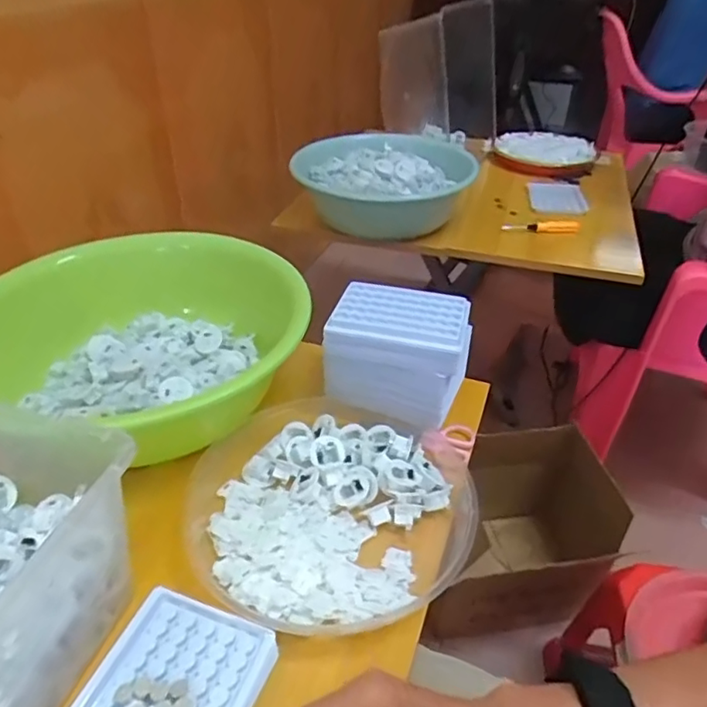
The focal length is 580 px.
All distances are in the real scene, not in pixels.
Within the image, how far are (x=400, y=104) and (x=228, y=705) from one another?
108.1cm

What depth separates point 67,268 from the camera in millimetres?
635

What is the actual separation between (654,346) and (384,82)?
2.251 feet

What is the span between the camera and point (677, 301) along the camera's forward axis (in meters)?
0.877

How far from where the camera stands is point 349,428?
557 mm

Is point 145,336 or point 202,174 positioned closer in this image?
point 145,336

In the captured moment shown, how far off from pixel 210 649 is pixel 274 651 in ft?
0.140

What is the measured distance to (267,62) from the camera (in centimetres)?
129.9

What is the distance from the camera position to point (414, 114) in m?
1.174

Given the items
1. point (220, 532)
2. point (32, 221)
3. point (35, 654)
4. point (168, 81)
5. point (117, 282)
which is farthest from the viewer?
point (168, 81)

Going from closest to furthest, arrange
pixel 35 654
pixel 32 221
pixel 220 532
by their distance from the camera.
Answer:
pixel 35 654, pixel 220 532, pixel 32 221

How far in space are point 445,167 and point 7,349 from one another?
684mm

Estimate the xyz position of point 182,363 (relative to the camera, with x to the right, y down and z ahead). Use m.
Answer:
(-0.184, 0.011, 0.621)

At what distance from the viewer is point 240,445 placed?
578mm

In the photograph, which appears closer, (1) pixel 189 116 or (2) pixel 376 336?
(2) pixel 376 336

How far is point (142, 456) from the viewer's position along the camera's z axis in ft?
1.795

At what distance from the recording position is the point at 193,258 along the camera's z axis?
0.675 metres

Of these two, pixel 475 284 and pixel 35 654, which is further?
pixel 475 284

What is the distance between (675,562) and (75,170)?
1243mm

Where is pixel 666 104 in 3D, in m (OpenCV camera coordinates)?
(0.818, -0.652, 1.516)

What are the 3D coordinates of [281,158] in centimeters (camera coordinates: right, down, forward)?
(-19.0, -51.6, 153.8)

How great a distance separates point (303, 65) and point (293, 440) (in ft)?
4.074

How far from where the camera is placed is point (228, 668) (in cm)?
37.8
